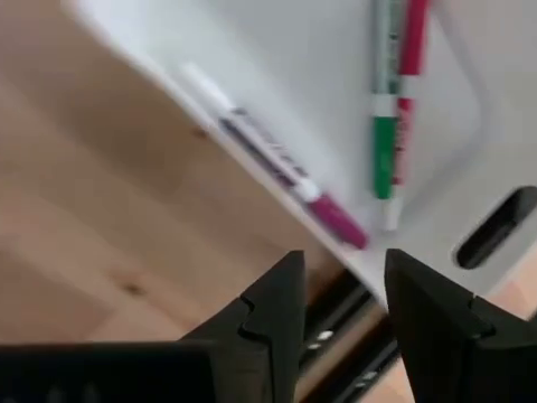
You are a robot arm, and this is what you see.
the pink marker near (269, 151) axial distance ahead of gripper:
88 mm
fingers-to-pink marker near (269, 151) vertical offset, tool frame:
14 mm up
the green marker near (383, 83) relative offset (hand frame):
26 mm right / 47 mm up / 105 mm forward
the pink marker near (269, 151) left-right relation to gripper:
Left
